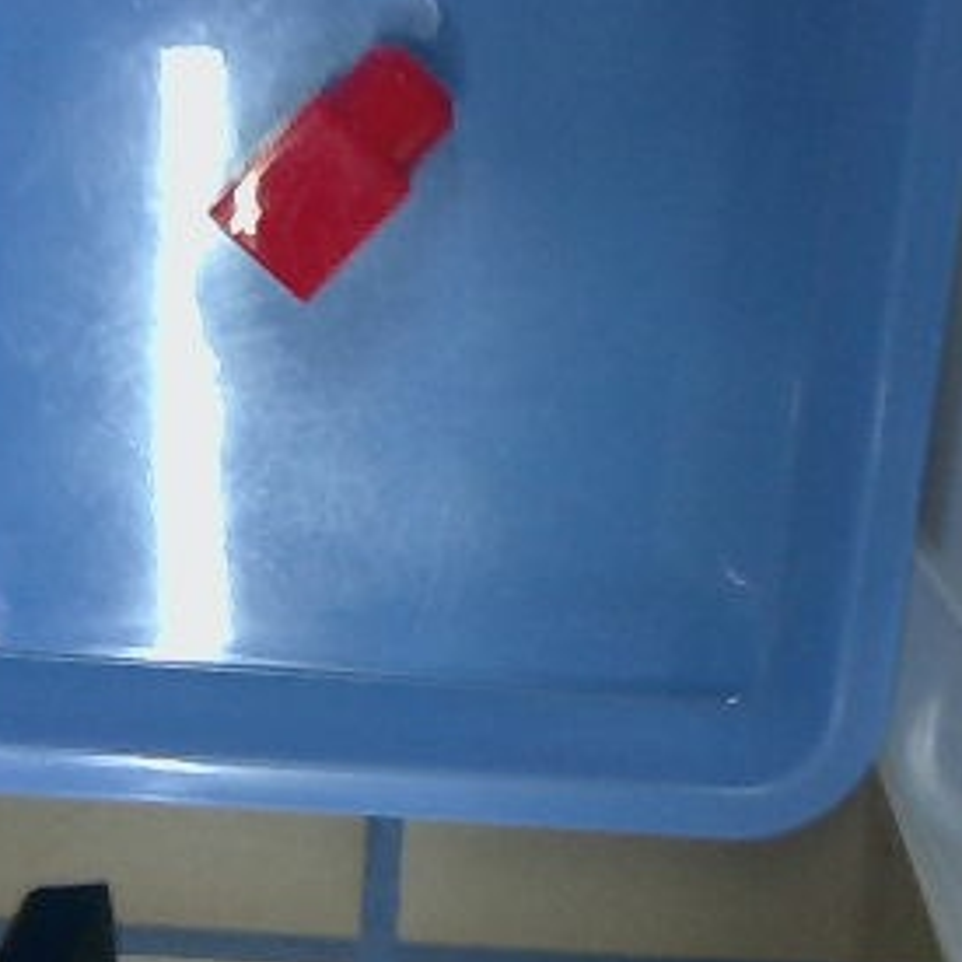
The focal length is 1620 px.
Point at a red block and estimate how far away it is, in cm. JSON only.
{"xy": [320, 187], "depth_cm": 35.0}
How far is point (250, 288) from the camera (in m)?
0.361
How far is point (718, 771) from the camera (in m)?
0.378
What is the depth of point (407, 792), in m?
0.379
